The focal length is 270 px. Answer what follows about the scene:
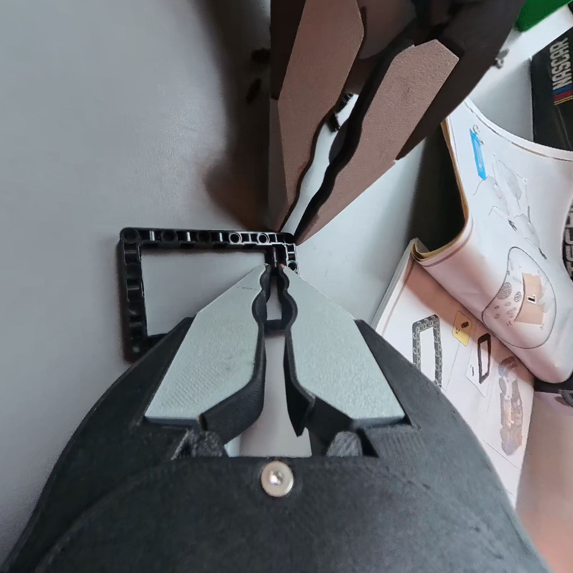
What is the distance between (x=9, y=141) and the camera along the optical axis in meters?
0.108

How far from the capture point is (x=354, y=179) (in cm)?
13.5

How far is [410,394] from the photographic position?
0.071 m

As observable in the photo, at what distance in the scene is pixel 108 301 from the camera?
4.51 inches

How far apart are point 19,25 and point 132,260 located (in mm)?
113

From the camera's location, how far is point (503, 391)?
23.5 cm

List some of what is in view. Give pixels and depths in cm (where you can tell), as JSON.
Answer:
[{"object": "pin", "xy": [275, 258]}, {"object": "booklet", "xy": [496, 285], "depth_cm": 18.9}, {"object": "dark box", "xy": [559, 87], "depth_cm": 35.1}]

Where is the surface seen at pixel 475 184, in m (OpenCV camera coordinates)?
(0.149, -0.080, 0.223)

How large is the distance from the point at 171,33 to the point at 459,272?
8.80 inches

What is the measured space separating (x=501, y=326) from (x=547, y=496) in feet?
0.605

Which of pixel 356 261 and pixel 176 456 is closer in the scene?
pixel 176 456

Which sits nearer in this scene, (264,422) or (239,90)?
(264,422)

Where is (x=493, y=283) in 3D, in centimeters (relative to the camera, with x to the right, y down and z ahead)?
(13.9, -0.2, 18.8)

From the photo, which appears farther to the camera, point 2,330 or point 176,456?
point 2,330

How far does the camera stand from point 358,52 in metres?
0.108

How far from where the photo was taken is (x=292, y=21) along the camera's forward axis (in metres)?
0.102

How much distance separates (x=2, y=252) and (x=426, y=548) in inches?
6.10

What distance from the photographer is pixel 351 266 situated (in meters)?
0.184
